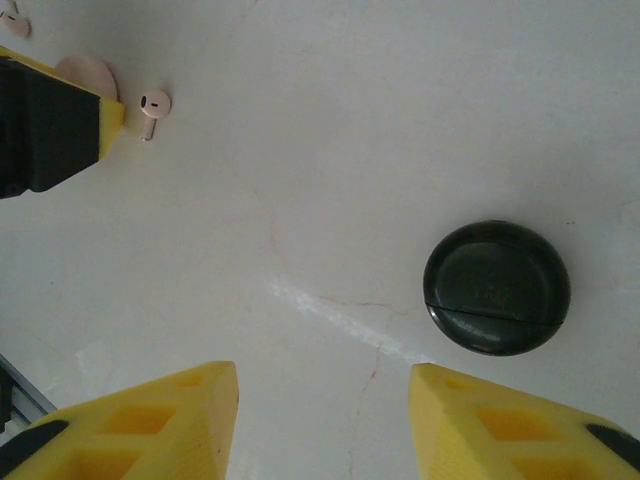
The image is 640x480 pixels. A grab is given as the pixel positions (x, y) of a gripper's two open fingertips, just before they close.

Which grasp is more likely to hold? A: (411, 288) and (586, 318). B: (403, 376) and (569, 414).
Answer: A

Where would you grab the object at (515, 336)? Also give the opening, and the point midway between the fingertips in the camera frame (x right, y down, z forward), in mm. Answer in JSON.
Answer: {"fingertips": [[404, 251], [600, 319]], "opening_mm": 72, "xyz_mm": [67, 16, 149]}

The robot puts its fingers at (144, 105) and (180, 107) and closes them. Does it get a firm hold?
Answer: Yes

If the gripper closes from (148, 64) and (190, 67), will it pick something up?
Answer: No

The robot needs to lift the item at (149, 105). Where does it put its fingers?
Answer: [[135, 109], [191, 101]]

